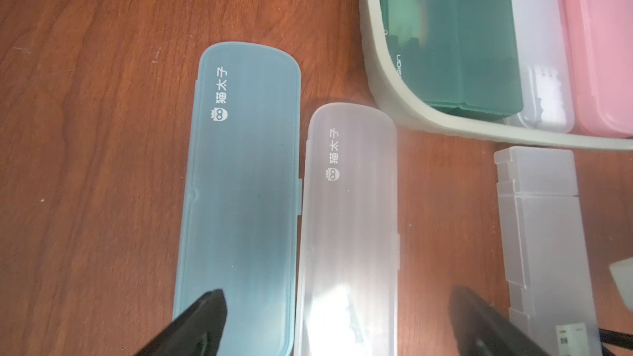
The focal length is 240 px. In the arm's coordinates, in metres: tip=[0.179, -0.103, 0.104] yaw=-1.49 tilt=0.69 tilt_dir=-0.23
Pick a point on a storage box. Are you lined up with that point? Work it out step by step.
Storage box: at (379, 73)
Where the gripper would land, going straight down: (310, 254)
Gap right in the picture ≈ 0.038 m
Gap up in the picture ≈ 0.115 m
Picture right, in the arm's axes = (cos(yaw), sin(yaw)) = (cos(-1.49), sin(-1.49)) = (0.081, -0.997)
Picture up, in the arm's axes = (-sin(yaw), cos(yaw)) = (0.997, 0.081)
Move = gap right · picture right + gap up · picture up = 0.038 · (0.081, -0.997) + 0.115 · (0.997, 0.081) = (0.118, -0.029) m
New position = tip + move = (0.179, -0.103) + (0.118, -0.029) = (0.297, -0.132) m
Length of the move = √(0.118² + (-0.029)²) = 0.122 m
Lined up (within 0.02 m)? 0.122 ≥ 0.02, so no
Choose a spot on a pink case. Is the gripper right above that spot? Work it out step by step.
Pink case: at (615, 100)
Where the gripper would land, going straight down: (310, 254)
Gap right in the picture ≈ 0.315 m
Gap up in the picture ≈ 0.135 m
Picture right, in the arm's axes = (cos(yaw), sin(yaw)) = (cos(-1.49), sin(-1.49)) = (0.081, -0.997)
Picture up, in the arm's axes = (-sin(yaw), cos(yaw)) = (0.997, 0.081)
Move = gap right · picture right + gap up · picture up = 0.315 · (0.081, -0.997) + 0.135 · (0.997, 0.081) = (0.160, -0.303) m
New position = tip + move = (0.179, -0.103) + (0.160, -0.303) = (0.339, -0.406) m
Length of the move = √(0.160² + (-0.303)²) = 0.343 m
Lined up (within 0.02 m)? 0.343 ≥ 0.02, so no
